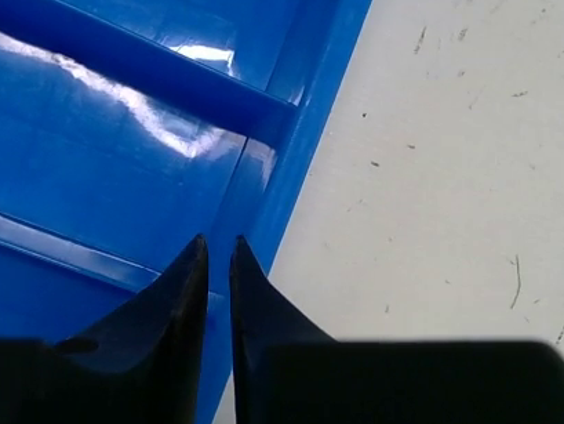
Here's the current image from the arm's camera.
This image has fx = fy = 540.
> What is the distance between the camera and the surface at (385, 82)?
It's 0.275 metres away.
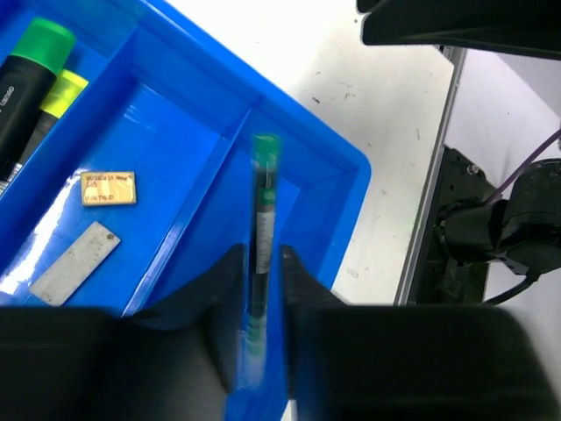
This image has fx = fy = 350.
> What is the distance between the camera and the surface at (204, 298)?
It's 0.087 metres away.
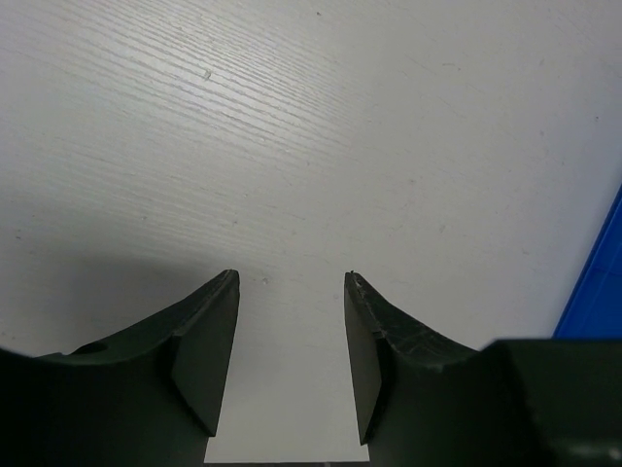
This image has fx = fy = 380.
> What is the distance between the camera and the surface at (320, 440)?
It's 0.293 metres away.
